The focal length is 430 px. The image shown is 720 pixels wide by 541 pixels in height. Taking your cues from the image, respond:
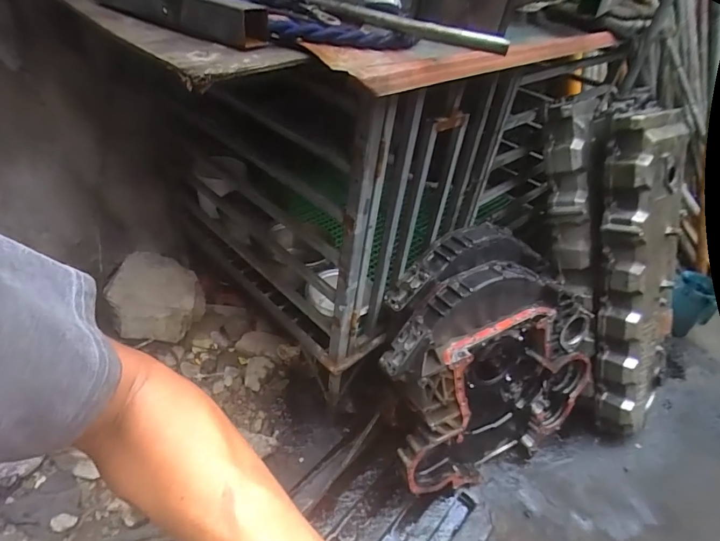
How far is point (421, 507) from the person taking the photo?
1276 mm

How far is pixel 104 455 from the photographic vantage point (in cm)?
29.2

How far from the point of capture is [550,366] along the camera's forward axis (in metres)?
1.257

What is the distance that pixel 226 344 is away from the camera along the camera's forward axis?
5.233 ft

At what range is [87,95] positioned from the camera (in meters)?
1.303

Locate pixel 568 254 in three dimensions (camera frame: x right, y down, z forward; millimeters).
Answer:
(660, -50, 1350)

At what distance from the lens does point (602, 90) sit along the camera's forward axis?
4.902 ft

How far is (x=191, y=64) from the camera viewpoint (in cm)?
57.3

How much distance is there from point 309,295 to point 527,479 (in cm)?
91.1

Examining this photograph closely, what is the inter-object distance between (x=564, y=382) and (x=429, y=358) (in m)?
0.573

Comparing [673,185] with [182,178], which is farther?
[182,178]

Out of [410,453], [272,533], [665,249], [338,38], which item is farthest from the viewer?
[665,249]

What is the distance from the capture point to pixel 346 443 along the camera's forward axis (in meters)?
1.362

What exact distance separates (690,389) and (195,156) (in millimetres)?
2040

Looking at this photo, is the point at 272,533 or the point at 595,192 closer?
the point at 272,533

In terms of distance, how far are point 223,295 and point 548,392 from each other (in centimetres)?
127.7

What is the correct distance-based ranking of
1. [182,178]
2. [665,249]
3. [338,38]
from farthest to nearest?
[182,178], [665,249], [338,38]

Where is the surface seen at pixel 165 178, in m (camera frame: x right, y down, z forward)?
(-0.687, -0.324, 1.506)

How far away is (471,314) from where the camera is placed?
1.172 metres

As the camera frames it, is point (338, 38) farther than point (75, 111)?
No

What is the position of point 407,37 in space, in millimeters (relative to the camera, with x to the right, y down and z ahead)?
(81, -398, 729)

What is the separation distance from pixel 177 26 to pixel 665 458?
73.18 inches

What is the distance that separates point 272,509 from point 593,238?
1.312 meters
